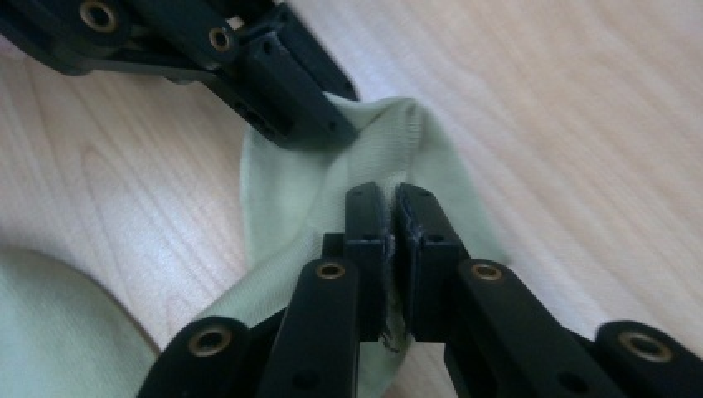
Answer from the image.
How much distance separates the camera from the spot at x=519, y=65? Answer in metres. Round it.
It's roughly 0.15 m from the lens.
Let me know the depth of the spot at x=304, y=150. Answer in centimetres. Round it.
The camera is 10 cm from the spot at x=304, y=150.
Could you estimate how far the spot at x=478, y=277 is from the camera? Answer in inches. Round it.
3 in.
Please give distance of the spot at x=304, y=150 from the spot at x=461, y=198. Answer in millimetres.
~49 mm
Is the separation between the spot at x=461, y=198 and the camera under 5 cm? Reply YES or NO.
NO
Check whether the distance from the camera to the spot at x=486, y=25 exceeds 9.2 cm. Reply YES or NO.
YES
